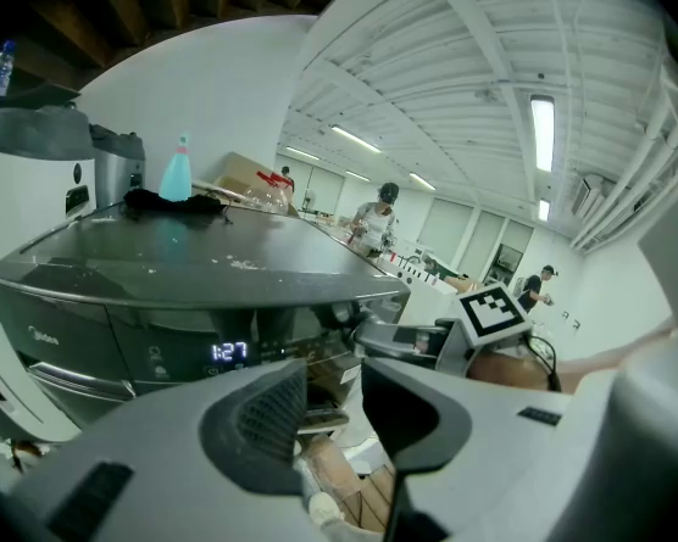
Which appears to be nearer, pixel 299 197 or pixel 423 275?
pixel 423 275

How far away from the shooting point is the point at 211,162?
1.07 meters

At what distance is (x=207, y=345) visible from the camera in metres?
0.14

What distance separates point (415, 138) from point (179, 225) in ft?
12.75

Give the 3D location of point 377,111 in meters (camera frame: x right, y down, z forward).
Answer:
(0.627, -2.557, 2.369)

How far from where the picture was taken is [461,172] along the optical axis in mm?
3368

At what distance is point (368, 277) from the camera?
30.4cm

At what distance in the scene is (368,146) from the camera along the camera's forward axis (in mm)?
3407

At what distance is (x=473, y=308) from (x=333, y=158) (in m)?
6.67

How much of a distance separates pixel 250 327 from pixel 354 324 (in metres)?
0.13

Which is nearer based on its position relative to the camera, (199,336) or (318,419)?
(199,336)

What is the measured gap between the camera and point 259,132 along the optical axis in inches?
46.80

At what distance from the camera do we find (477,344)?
13.4 centimetres

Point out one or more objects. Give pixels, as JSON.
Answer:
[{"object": "white beamed ceiling", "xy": [454, 70]}, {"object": "lit tube light", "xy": [542, 130]}]

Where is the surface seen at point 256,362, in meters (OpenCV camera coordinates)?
(-0.086, 0.096, 0.171)

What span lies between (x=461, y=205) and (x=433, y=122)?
3547 mm

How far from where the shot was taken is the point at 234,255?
0.22m

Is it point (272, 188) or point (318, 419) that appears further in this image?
point (272, 188)
